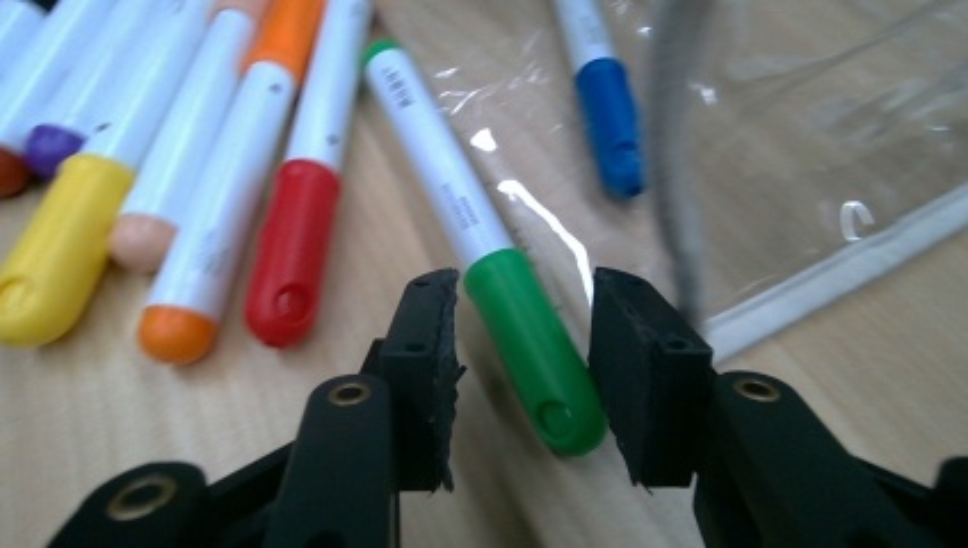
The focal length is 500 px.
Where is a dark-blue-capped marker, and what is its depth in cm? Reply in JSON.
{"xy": [610, 117], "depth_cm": 15.0}
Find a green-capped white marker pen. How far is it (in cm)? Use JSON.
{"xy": [539, 352], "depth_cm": 11.0}
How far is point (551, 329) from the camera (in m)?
0.11
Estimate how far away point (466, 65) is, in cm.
17.7
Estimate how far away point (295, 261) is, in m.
0.12
